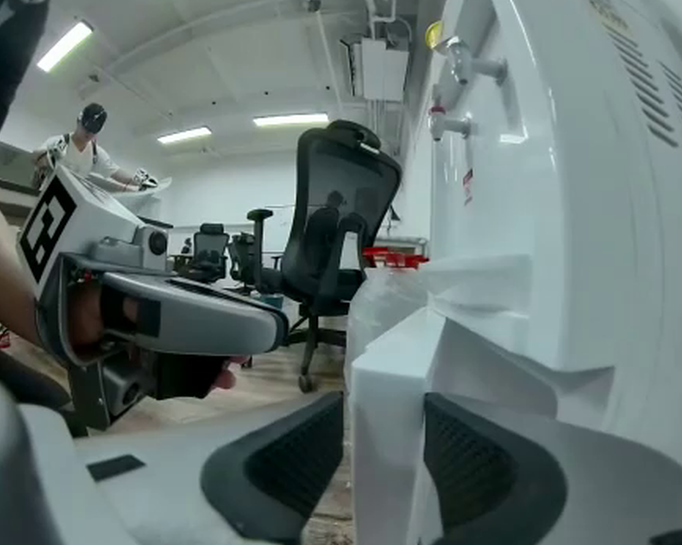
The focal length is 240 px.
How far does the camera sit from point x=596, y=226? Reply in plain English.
The camera sees point x=596, y=226 at a depth of 6.9 centimetres.
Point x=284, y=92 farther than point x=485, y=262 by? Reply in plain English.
From the viewpoint, point x=284, y=92 is farther than point x=485, y=262 by approximately 329.4 centimetres.
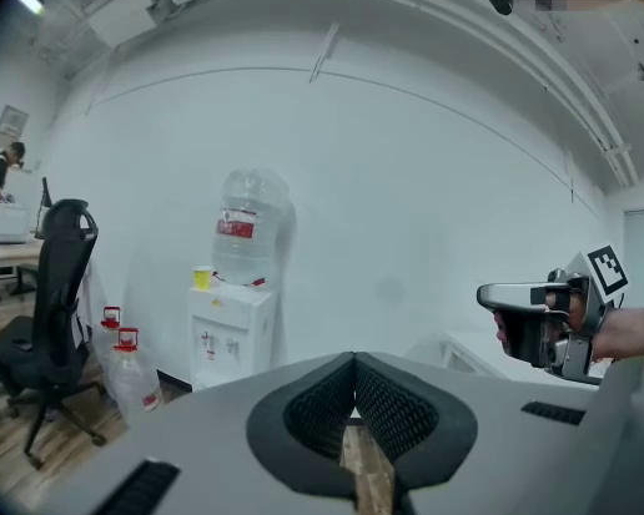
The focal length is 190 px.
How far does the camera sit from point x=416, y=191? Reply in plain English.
The camera sees point x=416, y=191 at a depth of 89.5 centimetres.
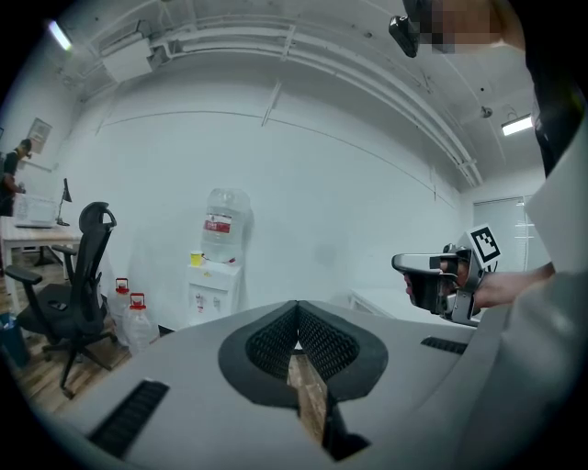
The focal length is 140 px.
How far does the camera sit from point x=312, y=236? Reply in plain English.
The camera sees point x=312, y=236 at a depth of 112.1 centimetres.
